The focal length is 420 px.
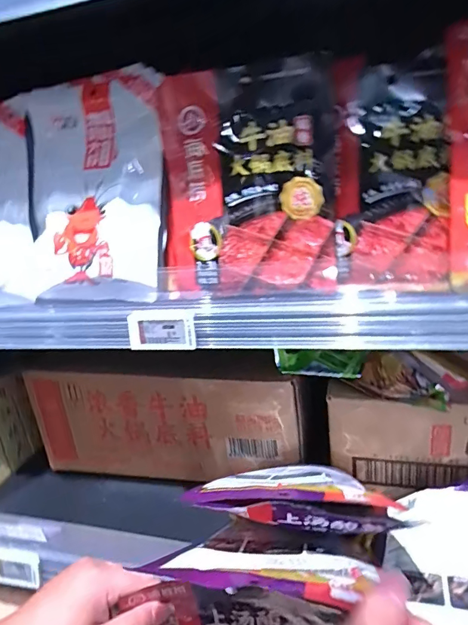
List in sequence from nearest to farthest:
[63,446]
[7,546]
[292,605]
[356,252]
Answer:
[292,605], [356,252], [7,546], [63,446]

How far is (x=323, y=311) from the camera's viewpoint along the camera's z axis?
1.290 ft

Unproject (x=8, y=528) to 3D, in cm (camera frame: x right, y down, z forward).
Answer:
(-29.6, 28.3, 55.2)

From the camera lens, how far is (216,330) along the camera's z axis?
41.5cm

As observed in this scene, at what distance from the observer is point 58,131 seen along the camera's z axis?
0.483 meters

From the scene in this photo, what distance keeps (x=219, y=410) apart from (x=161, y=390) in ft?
0.269

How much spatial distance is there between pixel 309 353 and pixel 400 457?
166 millimetres

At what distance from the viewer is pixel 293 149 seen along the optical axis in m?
0.377

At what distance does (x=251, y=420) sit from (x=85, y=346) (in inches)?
9.03

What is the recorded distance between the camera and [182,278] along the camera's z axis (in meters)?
0.429

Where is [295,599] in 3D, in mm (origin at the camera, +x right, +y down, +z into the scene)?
(50, 236, 347)

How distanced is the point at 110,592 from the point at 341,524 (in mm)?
192

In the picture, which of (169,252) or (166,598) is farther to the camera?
(169,252)

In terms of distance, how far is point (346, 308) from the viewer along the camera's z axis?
1.273 ft

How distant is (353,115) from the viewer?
399 millimetres

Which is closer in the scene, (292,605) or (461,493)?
(292,605)

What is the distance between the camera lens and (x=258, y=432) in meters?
0.549

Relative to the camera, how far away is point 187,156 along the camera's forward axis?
1.331ft

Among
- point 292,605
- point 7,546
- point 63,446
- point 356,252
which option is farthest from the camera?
point 63,446

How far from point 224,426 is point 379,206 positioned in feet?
1.101

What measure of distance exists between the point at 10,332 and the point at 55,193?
0.547 feet

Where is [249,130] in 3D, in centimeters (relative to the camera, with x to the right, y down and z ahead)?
(1.4, -16.5, 38.4)

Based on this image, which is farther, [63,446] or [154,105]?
[63,446]
